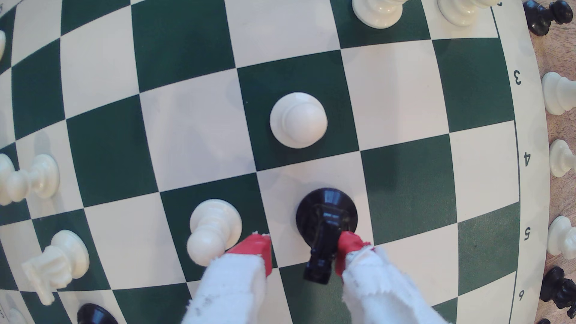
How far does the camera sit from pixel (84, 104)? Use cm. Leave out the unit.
11.9
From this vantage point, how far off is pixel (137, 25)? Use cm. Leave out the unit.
11.7
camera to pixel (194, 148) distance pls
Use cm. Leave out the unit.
12.6
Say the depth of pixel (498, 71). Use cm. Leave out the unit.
13.2
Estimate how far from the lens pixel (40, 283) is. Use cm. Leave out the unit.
9.2
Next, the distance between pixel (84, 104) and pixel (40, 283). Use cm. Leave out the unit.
7.3
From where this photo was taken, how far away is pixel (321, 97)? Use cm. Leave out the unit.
12.7
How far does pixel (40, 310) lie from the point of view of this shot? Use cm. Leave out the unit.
12.9
